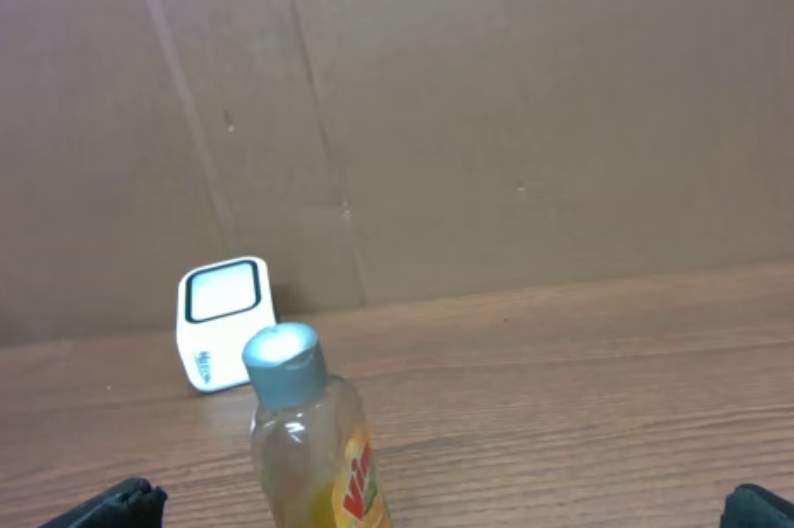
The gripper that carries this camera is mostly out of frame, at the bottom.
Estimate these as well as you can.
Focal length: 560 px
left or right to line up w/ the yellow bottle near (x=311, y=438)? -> left
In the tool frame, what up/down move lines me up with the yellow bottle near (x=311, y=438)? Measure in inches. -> down by 2.9 in
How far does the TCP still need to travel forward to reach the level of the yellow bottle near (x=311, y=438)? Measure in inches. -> 4.4 in
